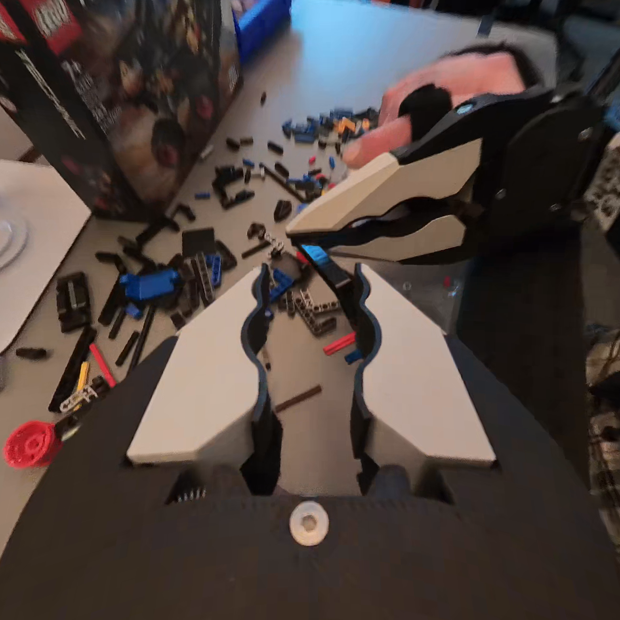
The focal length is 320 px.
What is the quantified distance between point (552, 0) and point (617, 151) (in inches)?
93.67

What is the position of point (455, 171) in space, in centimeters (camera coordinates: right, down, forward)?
(7.2, -6.9, 15.5)

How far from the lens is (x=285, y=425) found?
0.824ft

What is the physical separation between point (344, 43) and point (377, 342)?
575 mm

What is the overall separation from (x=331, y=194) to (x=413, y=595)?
0.502ft

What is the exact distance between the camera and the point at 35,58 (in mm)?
193

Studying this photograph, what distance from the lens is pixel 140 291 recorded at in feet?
0.947

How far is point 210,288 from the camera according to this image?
29.3 cm

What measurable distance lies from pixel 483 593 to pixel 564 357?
0.276 metres

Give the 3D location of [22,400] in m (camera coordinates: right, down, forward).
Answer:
(-0.230, 0.072, 0.260)

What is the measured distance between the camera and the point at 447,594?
43mm

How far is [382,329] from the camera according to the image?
0.311ft

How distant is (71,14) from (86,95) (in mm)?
44

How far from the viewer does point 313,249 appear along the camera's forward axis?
0.163 m

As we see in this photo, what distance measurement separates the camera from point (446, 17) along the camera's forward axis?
1.682 feet

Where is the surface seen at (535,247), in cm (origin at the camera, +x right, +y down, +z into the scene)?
(21.3, -6.0, 29.7)

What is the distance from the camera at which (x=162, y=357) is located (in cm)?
8.6
